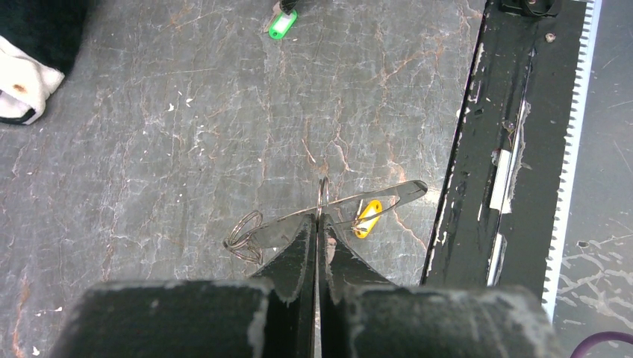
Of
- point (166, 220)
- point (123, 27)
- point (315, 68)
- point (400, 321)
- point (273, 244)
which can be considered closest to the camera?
point (400, 321)

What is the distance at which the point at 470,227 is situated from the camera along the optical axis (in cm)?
34.6

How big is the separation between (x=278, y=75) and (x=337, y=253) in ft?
1.17

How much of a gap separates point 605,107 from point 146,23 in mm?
592

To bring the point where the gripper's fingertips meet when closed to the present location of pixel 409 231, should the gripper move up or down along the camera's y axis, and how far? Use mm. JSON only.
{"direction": "down", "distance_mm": 38}

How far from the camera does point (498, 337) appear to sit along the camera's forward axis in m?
0.03

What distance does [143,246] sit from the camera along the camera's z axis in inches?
14.68

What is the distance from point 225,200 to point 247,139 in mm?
78

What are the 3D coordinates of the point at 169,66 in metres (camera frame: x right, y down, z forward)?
(-0.204, -0.153, 0.429)

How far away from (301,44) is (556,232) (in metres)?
0.37

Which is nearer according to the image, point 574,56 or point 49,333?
point 49,333

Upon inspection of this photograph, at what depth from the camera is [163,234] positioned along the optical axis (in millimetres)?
374

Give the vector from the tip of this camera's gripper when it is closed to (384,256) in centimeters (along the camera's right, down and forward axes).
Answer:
(7.0, 6.4, 19.8)

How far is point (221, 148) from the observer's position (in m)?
0.39

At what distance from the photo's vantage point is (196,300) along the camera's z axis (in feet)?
0.11

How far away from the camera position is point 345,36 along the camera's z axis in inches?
16.41

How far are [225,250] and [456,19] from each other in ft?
1.32

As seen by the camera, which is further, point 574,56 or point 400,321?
point 574,56

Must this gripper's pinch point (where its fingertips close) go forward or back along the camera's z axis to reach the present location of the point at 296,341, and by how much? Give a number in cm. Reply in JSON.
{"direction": "back", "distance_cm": 9.2}

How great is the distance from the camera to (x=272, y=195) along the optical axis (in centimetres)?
37.5

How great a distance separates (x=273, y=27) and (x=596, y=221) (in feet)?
1.43

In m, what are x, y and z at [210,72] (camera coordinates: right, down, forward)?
(-0.146, -0.141, 0.421)

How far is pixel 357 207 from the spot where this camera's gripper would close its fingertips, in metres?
0.21

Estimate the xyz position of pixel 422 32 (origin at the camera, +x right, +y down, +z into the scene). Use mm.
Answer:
(128, -189, 409)

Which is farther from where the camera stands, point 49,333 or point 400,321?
point 49,333

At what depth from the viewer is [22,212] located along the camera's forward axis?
1.300ft

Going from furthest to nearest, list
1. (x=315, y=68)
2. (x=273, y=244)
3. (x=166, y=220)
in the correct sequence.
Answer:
(x=315, y=68) → (x=166, y=220) → (x=273, y=244)
